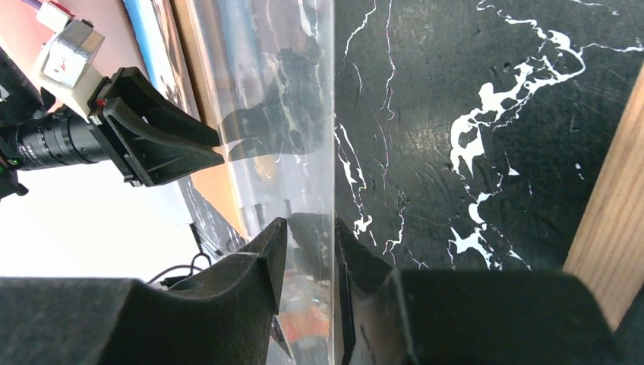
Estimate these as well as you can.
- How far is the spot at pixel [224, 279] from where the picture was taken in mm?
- approximately 77 millimeters
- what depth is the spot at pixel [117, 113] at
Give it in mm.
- approximately 291 millimeters
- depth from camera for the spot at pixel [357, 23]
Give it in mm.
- approximately 168 millimeters
